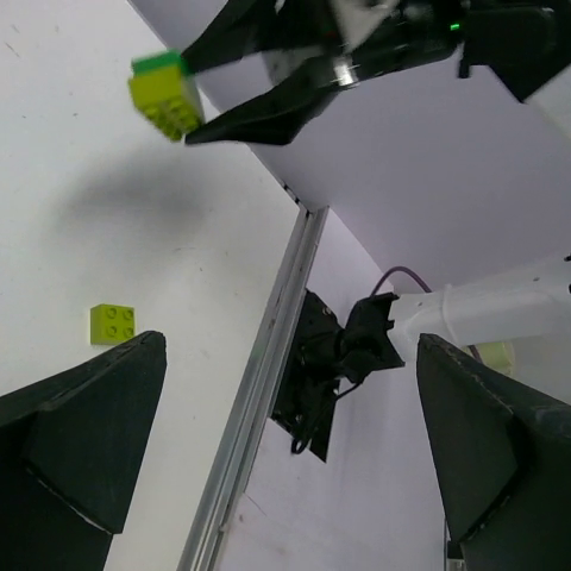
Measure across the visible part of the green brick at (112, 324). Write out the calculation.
Physical size ~ 3.6 cm
Edge pixels: (91, 324), (135, 324)
Size in the image = 135 - 91 = 44 px
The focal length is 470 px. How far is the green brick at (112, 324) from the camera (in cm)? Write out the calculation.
Depth = focal length * physical size / size in the image = 470 * 3.6 / 44 = 38.5 cm
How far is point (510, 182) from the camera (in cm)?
70.0
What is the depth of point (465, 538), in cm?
10.2
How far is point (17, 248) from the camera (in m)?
0.37
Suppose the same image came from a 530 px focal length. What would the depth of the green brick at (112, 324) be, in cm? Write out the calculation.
Depth = focal length * physical size / size in the image = 530 * 3.6 / 44 = 43.4 cm
